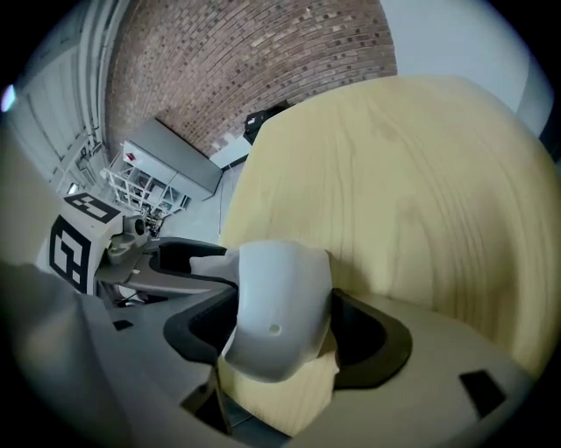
What depth would a depth sensor at the camera report for the point at (193, 127) (metres)? Tell me briefly.

Roughly 1.38 m.

Report the depth value at the point at (192, 208). Measure in metres. Answer in a sentence.

I'd estimate 2.35 m.

What is the distance between the camera and the point at (225, 173) (metres)? Answer in a sentence.

I'd say 2.07 m.

